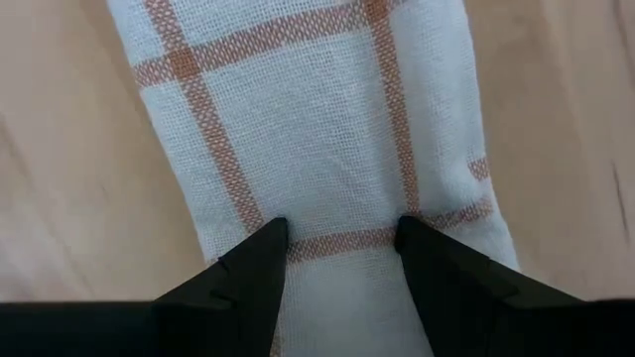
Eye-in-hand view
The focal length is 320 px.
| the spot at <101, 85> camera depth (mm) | 102 |
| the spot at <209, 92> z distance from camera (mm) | 96 |
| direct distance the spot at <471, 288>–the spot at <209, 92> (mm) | 86 |
